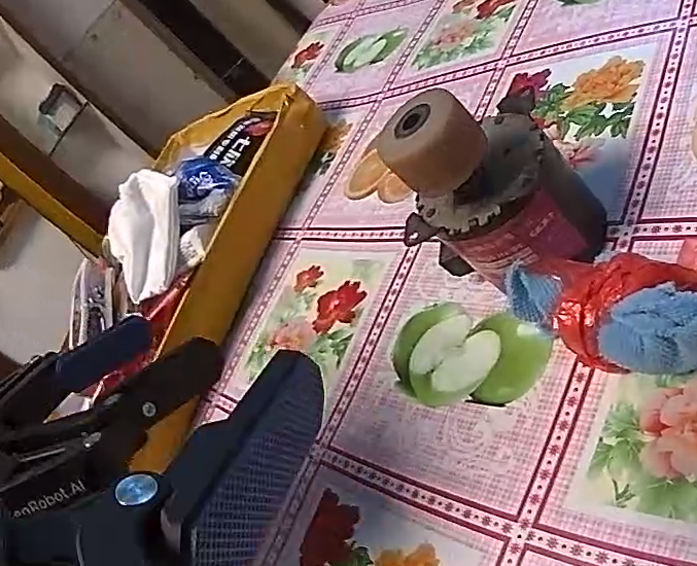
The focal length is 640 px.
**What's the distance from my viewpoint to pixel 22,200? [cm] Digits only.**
207.6

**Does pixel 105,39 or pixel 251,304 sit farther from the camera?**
pixel 105,39

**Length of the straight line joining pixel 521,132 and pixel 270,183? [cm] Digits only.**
25.9

